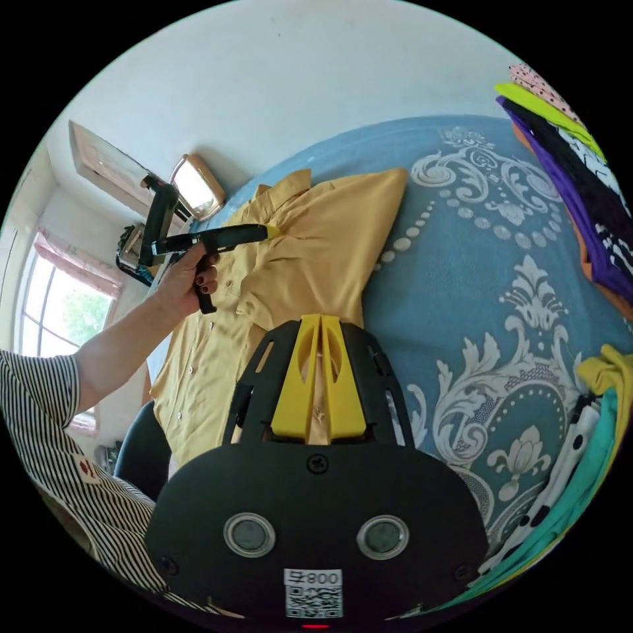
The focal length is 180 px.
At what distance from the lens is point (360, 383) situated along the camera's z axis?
75mm

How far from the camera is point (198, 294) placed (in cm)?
23.4

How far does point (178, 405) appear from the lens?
1.168 ft

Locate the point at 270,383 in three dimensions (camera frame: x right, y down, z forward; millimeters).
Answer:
(-20, 27, 74)

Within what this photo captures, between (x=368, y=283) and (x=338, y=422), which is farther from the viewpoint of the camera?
(x=368, y=283)

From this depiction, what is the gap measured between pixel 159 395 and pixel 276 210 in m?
0.65

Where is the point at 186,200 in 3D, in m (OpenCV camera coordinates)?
(-0.873, -0.799, 0.891)

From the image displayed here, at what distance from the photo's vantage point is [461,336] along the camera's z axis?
137 millimetres

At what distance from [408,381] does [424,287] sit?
0.316 feet

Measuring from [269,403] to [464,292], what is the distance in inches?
7.47

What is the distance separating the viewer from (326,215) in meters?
0.25

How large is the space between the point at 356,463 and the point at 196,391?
40.9 cm

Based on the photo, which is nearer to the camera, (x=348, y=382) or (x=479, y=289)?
(x=348, y=382)

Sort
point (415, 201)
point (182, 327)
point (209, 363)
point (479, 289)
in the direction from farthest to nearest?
point (182, 327), point (209, 363), point (415, 201), point (479, 289)

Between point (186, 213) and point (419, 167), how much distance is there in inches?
62.16

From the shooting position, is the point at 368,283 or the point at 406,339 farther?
the point at 368,283

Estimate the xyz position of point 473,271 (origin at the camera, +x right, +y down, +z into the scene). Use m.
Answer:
(0.158, -0.049, 0.145)

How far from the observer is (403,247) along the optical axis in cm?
19.9

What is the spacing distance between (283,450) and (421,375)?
0.474ft

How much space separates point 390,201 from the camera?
0.635ft

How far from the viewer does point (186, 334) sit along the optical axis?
1.444 feet

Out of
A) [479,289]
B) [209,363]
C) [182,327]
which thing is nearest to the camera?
[479,289]

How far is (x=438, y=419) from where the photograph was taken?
0.411 ft
